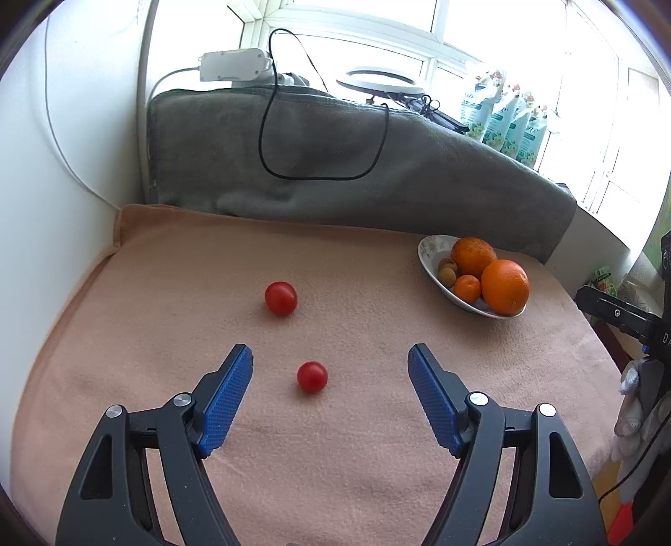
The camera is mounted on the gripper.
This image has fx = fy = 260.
Estimate the real-world distance between the spot at (204, 108) and the grey blanket at pixel (336, 168). Give it in centimetres. Answer in a sentence. The vector from the spot at (204, 108) to the grey blanket at pixel (336, 168) has a length of 20.1 cm.
Work out how much farther the grey blanket at pixel (336, 168) lies from the camera than the spot at (274, 459) does. Give it in centimetres. Answer in a sentence. The front-to-back separation from the spot at (274, 459) back to the grey blanket at pixel (336, 168) is 17.7 cm.
Straight-line distance, the spot at (200, 135) to the spot at (274, 459), in centimetres? Answer in a sentence. As the crow flies, the spot at (200, 135) to the spot at (274, 459) is 37.1 cm.
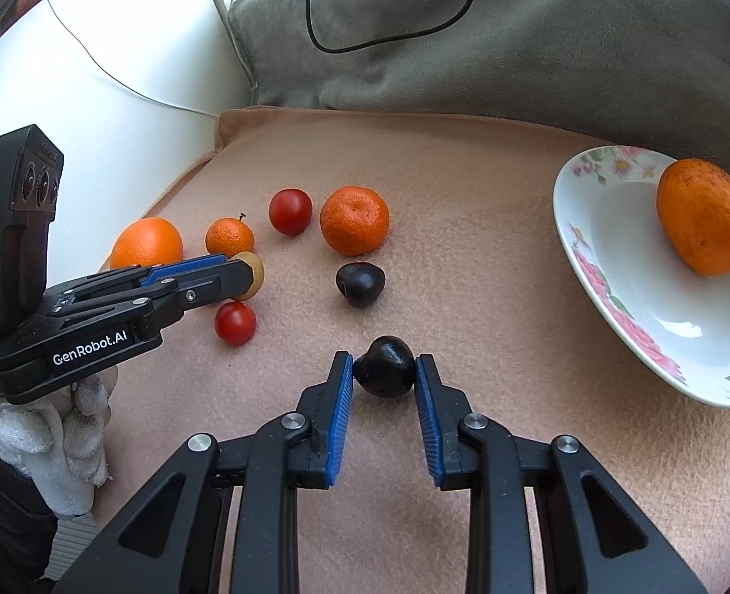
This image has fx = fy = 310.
Estimate the real-world distance between the spot at (547, 69) and the flowered plate at pixel (623, 288). Give it in centimetres. Answer in a sentence. The vector from the spot at (547, 69) to the flowered plate at pixel (623, 288) has a length of 15.1 cm.
Straight-line distance, the spot at (149, 131) to the dark plum at pixel (386, 367), in centimetres? Answer in a sentence. As the crow flies, the spot at (149, 131) to the dark plum at pixel (386, 367) is 40.1 cm.
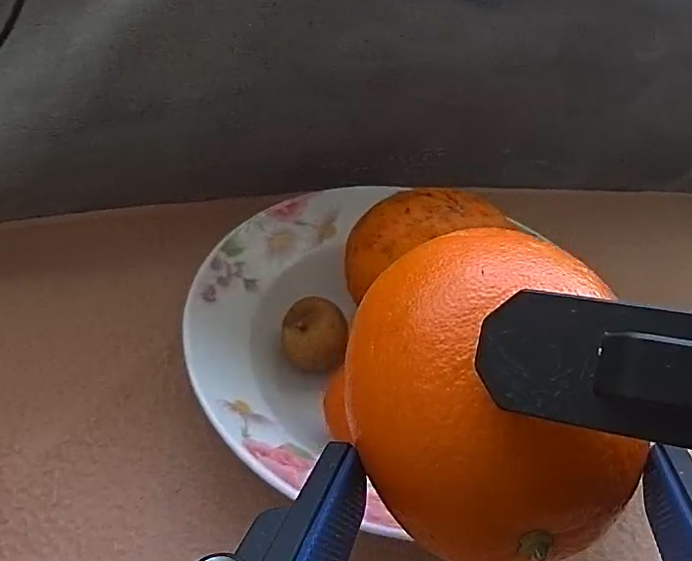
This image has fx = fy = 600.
Estimate the real-world distance between the plate at pixel (224, 332) and the grey blanket at pixel (282, 9). Give it in centimetres. Answer in a sentence. The vector from the plate at pixel (224, 332) to the grey blanket at pixel (282, 9) has a length of 12.5 cm.
Straight-line distance, the spot at (219, 332) to the big orange at pixel (482, 406), in centimetres? Answer in a sentence. As the crow flies, the spot at (219, 332) to the big orange at pixel (482, 406) is 14.1 cm.
